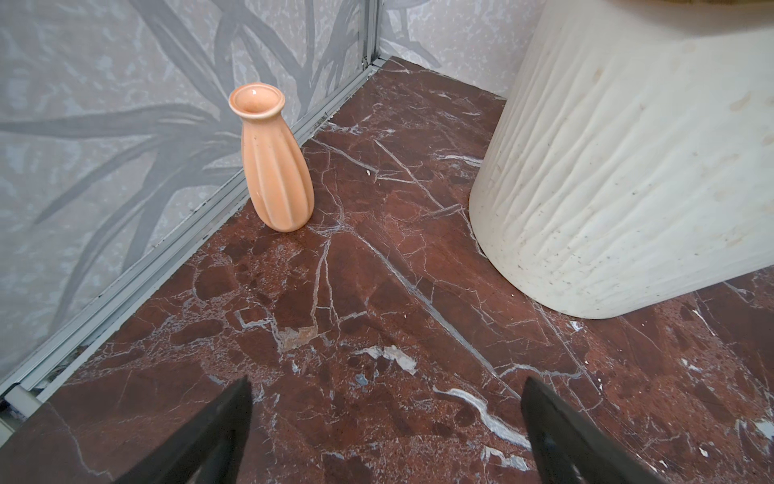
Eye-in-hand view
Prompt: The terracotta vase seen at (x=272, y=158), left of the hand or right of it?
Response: left

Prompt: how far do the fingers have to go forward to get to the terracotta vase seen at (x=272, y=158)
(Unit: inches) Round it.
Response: 6 in

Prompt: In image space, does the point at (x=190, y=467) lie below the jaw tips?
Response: yes

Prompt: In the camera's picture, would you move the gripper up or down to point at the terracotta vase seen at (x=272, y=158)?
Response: up

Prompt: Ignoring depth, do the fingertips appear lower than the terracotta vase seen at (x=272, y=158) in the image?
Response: yes

